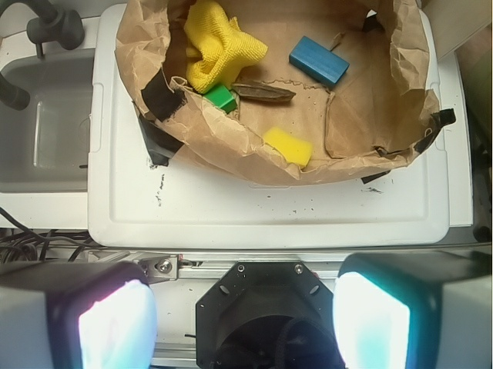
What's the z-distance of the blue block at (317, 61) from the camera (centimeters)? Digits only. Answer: 27.1
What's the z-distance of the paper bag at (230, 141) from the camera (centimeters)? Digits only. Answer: 16.4
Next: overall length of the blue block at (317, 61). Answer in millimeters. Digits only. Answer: 62
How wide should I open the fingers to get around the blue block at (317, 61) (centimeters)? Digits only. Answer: 3.3
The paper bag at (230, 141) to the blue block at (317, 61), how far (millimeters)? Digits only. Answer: 178
